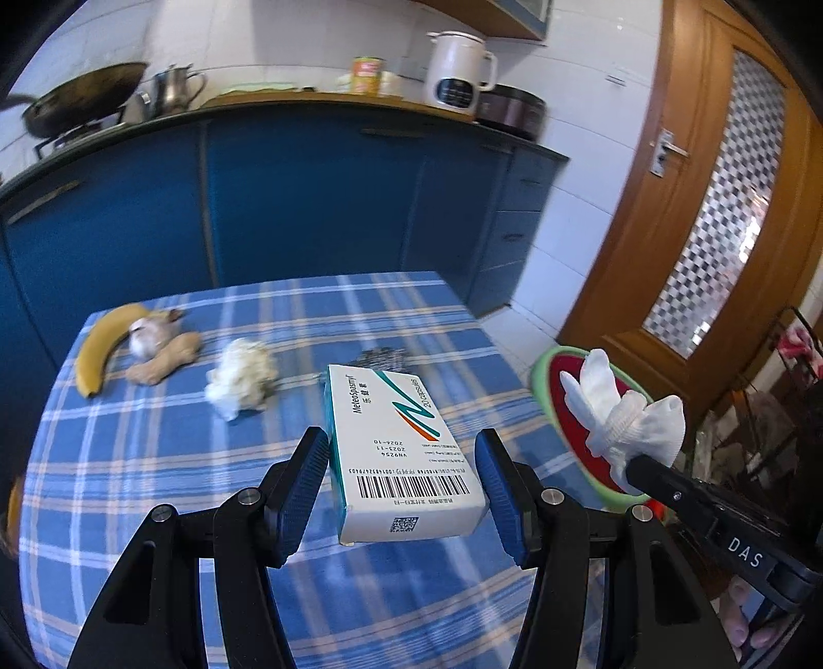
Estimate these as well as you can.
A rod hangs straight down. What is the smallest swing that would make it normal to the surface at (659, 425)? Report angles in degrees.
55 deg.
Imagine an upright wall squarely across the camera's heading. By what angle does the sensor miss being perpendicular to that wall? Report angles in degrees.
52 deg.
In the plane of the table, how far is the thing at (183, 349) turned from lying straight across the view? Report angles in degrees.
48 deg.
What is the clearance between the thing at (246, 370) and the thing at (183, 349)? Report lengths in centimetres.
5.8cm.
